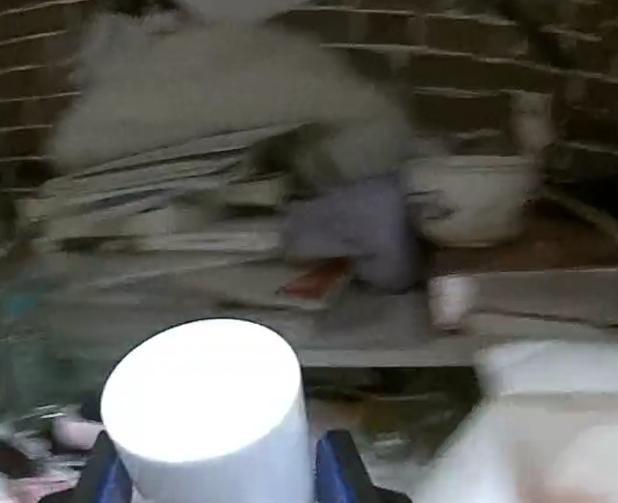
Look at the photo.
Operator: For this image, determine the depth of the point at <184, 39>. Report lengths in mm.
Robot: Maybe 559 mm.
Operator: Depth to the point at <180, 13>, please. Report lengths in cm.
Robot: 68.4 cm from the camera.
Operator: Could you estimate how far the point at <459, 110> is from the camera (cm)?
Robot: Approximately 66.2 cm.
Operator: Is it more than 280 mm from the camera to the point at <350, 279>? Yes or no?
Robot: Yes.
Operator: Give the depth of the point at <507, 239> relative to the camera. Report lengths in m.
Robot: It's about 0.405 m away.
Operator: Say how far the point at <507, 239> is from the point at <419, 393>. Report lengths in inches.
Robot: That's roughly 5.6 in.
